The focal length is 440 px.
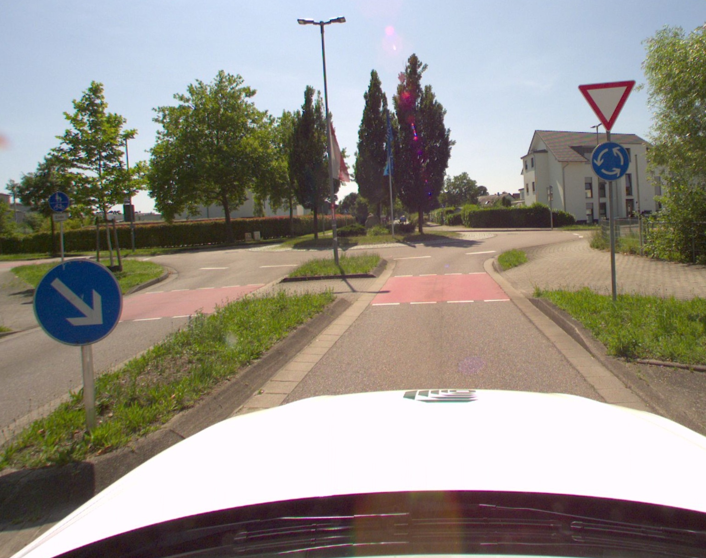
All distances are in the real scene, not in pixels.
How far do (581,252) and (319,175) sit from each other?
18.3 meters

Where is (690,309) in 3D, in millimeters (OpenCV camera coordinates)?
(4452, 441, 5275)

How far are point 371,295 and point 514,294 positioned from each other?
298 centimetres

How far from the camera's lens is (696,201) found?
9569 mm

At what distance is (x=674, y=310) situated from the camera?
16.8 ft

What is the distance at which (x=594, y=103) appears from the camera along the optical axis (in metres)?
5.93

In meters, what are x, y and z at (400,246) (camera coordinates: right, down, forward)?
(2.54, -1.62, 22.65)

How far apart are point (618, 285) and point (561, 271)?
2721mm

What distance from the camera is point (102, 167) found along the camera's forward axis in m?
18.3

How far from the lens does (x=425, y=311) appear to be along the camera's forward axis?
738 cm

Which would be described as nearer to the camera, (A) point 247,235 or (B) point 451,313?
(B) point 451,313

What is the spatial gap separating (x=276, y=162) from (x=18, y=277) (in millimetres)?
20260

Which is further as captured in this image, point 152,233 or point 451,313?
point 152,233

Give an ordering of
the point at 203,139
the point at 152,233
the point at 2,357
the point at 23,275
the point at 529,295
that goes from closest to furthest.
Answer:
1. the point at 2,357
2. the point at 529,295
3. the point at 23,275
4. the point at 203,139
5. the point at 152,233

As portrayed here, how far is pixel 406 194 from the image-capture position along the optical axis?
27.8m

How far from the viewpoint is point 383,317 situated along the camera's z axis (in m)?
7.28

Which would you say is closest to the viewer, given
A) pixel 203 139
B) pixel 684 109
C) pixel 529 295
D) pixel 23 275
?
pixel 529 295

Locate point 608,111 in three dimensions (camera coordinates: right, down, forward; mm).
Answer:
(3821, -2464, 5873)

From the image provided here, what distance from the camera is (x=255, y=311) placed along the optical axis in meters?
6.54

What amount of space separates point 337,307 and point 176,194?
36.8 m

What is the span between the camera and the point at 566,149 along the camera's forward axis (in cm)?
4373

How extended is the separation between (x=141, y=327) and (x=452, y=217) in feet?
169

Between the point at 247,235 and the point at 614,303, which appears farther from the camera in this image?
the point at 247,235
